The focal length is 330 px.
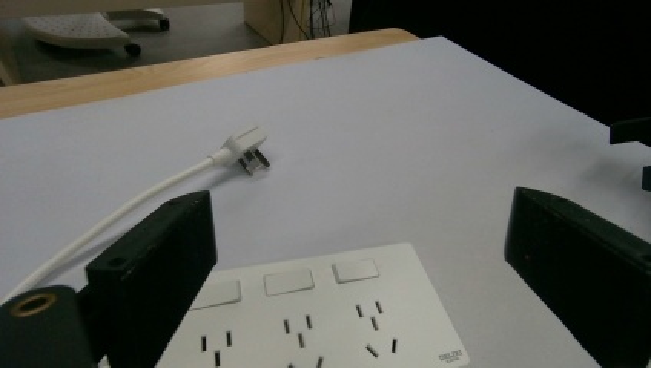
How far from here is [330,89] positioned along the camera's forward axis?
422 millimetres

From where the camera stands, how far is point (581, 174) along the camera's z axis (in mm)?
371

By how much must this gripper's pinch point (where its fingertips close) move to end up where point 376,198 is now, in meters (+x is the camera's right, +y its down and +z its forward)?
(0.036, 0.005, 0.186)

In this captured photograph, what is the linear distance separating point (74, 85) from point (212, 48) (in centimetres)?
144.1

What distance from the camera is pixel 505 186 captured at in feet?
1.110

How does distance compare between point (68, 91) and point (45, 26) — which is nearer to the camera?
point (68, 91)

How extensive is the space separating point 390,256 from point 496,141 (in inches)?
9.78

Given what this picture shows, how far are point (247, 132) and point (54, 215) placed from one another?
15.5 centimetres

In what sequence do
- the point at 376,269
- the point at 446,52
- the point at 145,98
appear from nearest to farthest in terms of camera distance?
the point at 376,269
the point at 145,98
the point at 446,52

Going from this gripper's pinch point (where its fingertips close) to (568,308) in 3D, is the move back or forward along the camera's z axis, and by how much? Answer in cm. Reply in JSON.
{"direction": "back", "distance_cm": 3.7}

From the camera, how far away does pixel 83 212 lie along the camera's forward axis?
0.812ft

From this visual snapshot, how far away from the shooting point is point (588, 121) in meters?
0.461

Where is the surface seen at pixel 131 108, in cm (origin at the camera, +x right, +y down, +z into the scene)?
(-20.0, -7.8, 34.0)

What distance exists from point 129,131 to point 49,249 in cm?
13.2

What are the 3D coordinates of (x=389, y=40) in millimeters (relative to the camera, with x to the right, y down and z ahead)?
(114, -258, 597)

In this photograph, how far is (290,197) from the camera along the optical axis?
287 millimetres

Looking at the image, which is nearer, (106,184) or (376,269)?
(376,269)

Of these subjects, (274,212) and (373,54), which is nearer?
(274,212)

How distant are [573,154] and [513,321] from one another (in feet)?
0.881

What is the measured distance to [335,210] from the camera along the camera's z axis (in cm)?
28.3

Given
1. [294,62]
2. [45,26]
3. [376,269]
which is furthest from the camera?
[45,26]

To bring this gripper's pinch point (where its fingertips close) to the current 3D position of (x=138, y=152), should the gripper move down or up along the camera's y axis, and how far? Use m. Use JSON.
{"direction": "up", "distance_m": 0.036}

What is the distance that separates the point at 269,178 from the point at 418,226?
0.136 meters

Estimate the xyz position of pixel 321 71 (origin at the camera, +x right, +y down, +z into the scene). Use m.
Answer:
(-0.006, -0.153, 0.450)

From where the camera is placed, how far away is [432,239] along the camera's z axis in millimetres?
276

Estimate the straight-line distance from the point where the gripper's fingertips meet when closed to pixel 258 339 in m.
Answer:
0.111

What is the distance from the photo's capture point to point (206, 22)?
6.170ft
